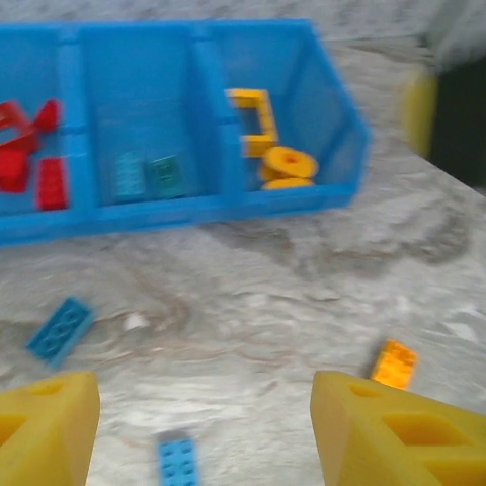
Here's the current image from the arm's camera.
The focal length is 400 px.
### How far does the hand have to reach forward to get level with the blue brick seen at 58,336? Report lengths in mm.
225 millimetres.

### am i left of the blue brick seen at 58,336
No.

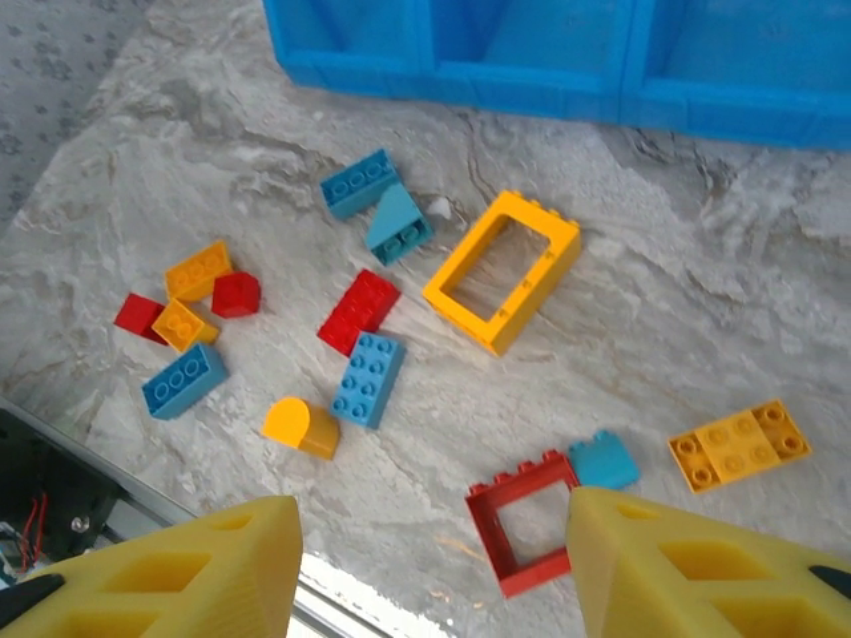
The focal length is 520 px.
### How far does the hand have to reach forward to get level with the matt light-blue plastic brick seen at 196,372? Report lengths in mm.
287 millimetres.

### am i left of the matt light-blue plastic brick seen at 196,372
No.

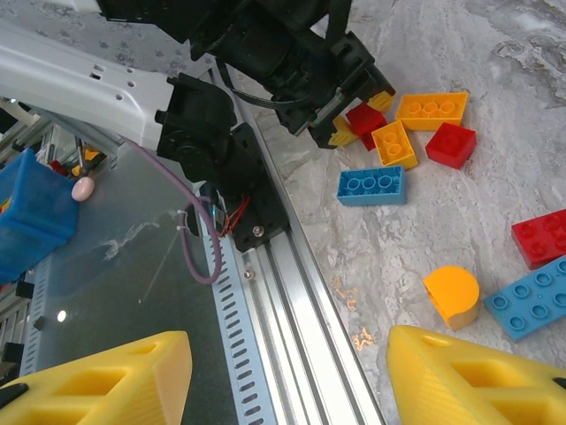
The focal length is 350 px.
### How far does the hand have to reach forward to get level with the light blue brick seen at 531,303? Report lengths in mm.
116 millimetres.

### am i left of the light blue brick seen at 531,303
Yes.

